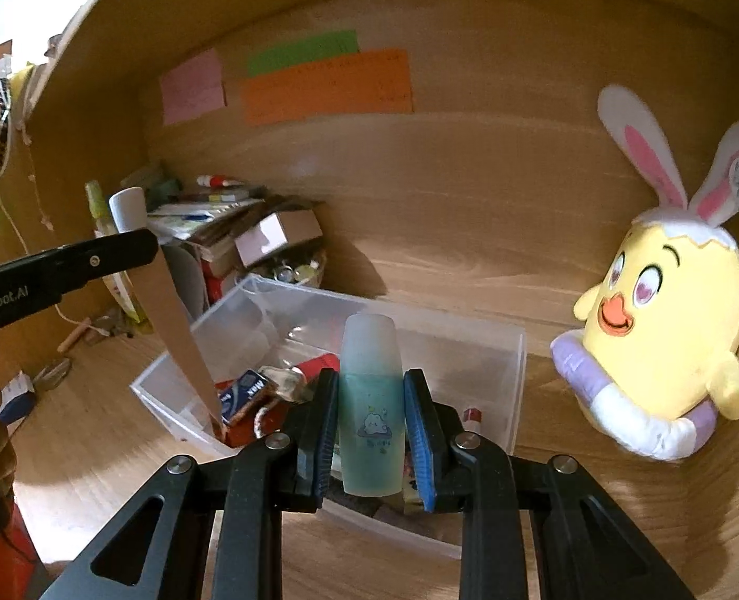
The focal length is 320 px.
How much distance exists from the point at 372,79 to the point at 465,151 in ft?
0.367

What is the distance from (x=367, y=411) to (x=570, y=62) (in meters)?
0.293

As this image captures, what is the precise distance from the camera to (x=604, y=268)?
0.259m

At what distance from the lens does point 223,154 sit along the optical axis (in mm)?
375

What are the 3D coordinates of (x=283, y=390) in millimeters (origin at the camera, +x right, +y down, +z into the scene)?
(-69, 72, 245)

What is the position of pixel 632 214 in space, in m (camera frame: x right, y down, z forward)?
(0.241, -0.078, 0.218)

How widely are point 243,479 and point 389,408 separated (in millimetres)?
60

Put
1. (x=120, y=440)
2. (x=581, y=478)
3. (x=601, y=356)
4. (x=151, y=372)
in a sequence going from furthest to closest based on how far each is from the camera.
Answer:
1. (x=120, y=440)
2. (x=151, y=372)
3. (x=601, y=356)
4. (x=581, y=478)

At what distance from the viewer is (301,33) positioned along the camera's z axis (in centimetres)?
24.4

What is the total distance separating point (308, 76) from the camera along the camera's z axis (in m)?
0.274

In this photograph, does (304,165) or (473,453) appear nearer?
(473,453)

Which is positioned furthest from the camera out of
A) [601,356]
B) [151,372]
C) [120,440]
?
[120,440]

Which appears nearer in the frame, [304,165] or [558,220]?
[558,220]

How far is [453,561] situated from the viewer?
153 mm

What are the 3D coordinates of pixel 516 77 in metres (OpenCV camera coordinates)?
(0.123, -0.186, 0.204)

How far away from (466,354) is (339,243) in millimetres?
208

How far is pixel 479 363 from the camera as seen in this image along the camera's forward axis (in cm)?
24.9

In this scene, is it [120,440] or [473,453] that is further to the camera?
[120,440]

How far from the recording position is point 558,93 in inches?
7.66

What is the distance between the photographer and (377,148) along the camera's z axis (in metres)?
0.298

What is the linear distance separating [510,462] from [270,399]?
21.2 cm

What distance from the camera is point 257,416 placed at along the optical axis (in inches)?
8.94
